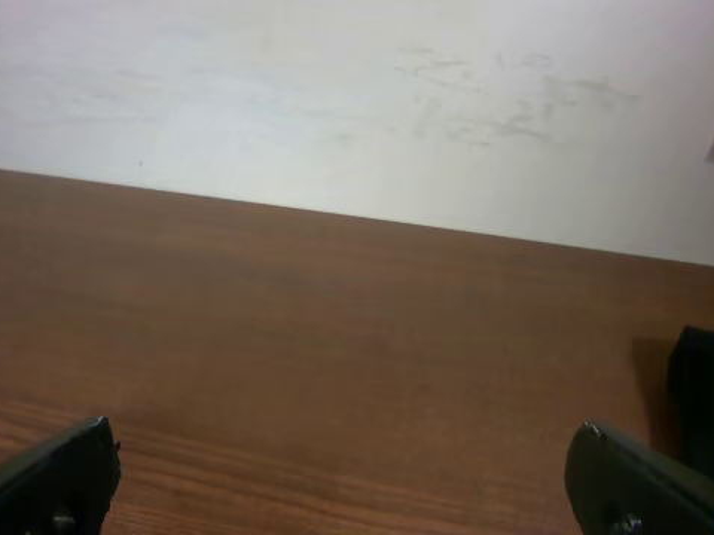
For this image, determine the depth of the white wall located at (316, 103). (Unit: inches) Answer: It's 23.1 inches away.
Depth reading at pixel (137, 223)? (Unit: inches) Answer: Looks like 22.1 inches.
Pixel (103, 185) vs pixel (94, 489), which is nearer the lens? Answer: Pixel (94, 489), by the look of it.
Order pixel (299, 63) and pixel (173, 443) by distance to the camera: which is closest? Answer: Closer: pixel (173, 443)
camera to pixel (528, 433) distance pls
(Unit: inches) Answer: Maybe 13.5 inches.
Under 30 inches from the camera, pixel (693, 443)? Reply YES or NO. Answer: YES
